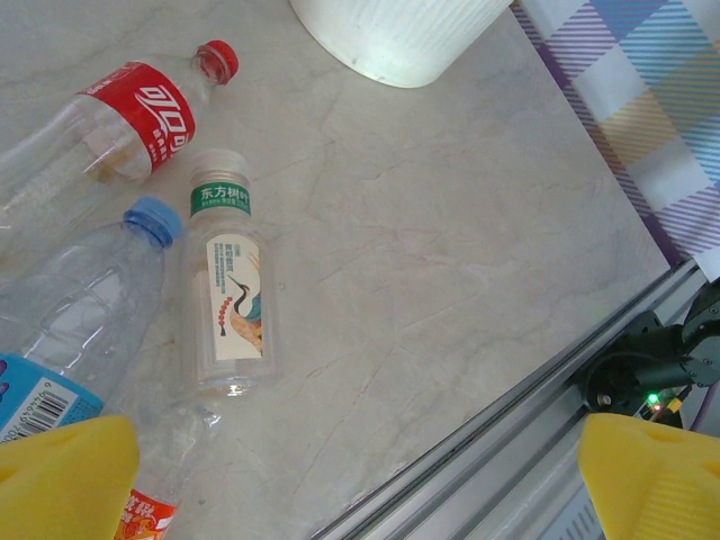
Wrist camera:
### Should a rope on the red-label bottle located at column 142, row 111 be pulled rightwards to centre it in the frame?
yes

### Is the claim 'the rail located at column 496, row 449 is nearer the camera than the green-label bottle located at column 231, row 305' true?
no

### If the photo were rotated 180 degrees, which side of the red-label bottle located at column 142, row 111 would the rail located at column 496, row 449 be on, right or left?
left

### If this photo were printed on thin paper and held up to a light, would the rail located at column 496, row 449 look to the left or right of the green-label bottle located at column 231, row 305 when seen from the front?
right

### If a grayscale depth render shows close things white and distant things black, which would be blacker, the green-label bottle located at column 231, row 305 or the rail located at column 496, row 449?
the rail

